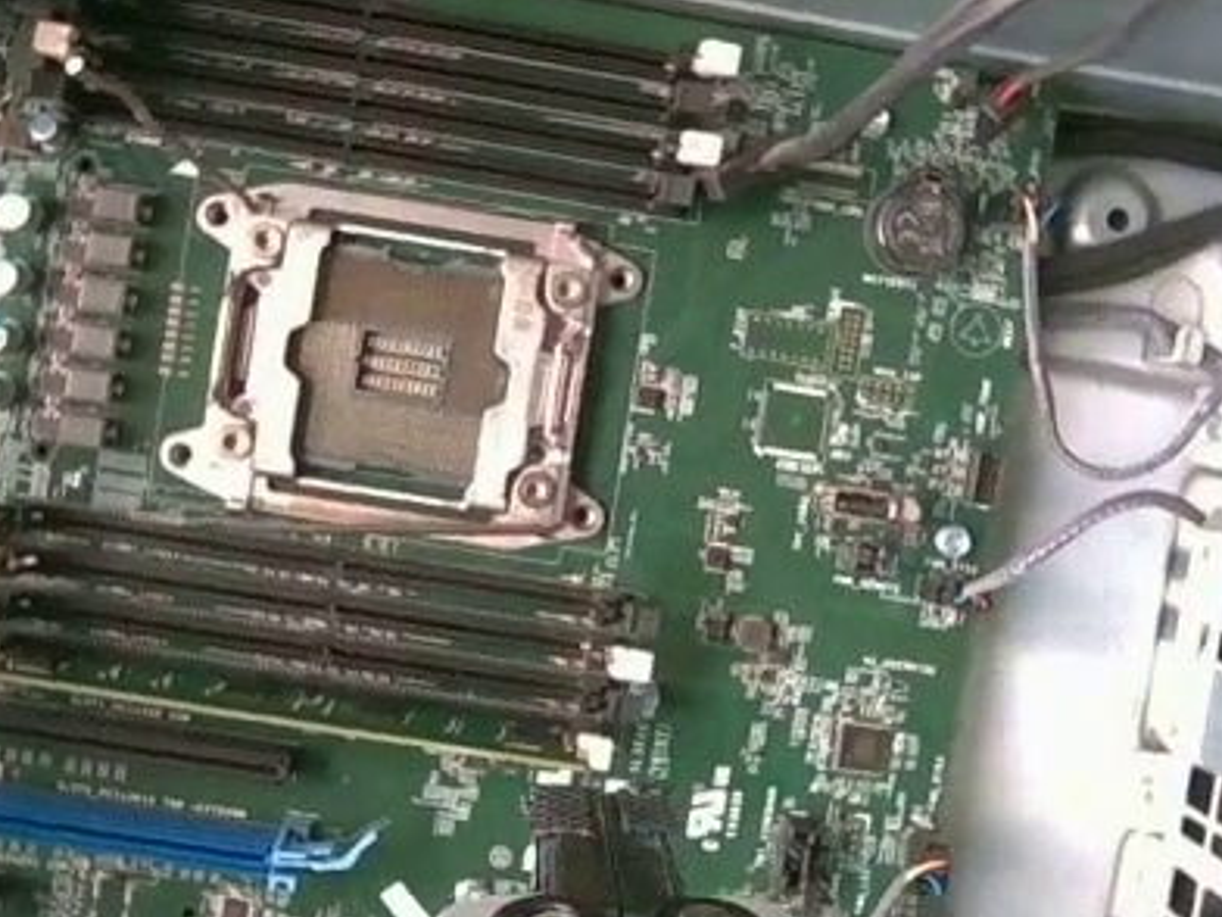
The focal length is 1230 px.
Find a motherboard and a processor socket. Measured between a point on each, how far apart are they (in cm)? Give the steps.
Motherboard: pixel (310, 444), depth ≈ 28.2 cm
Processor socket: pixel (400, 366), depth ≈ 28.2 cm
Gap across the image ≈ 2.7 cm
Depth gap = 28.2 - 28.2 = 0.0 cm
Straight-line distance = √(gap across the image² + depth gap²) = √(2.7² + 0.0²) = 2.7 cm
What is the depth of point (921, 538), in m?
0.289
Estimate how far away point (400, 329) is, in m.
0.282
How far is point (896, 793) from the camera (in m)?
0.290
